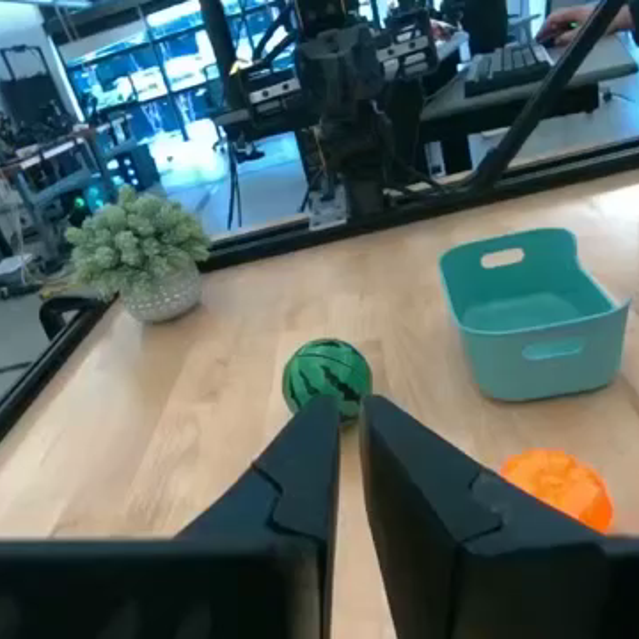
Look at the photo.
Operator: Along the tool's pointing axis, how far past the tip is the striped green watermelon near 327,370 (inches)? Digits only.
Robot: 9.3
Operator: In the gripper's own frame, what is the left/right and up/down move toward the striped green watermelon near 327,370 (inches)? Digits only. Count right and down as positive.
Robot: [0.3, 3.8]
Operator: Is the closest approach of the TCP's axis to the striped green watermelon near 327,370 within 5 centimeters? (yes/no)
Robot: No
